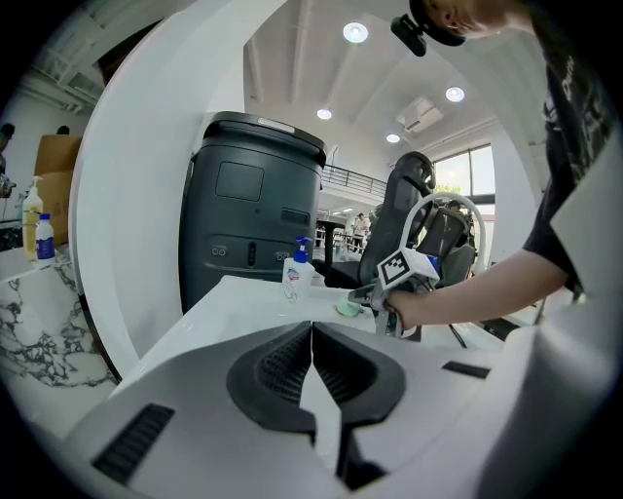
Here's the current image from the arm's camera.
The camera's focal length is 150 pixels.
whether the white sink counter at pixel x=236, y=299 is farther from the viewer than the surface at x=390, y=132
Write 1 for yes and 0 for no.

0

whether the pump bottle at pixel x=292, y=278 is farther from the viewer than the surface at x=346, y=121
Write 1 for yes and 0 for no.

0

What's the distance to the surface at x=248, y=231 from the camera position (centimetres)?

Approximately 49.3 cm.

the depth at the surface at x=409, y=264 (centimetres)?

Approximately 22.1 cm.

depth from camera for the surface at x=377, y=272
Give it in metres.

Approximately 0.692 m.

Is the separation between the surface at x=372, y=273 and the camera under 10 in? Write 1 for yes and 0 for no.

0

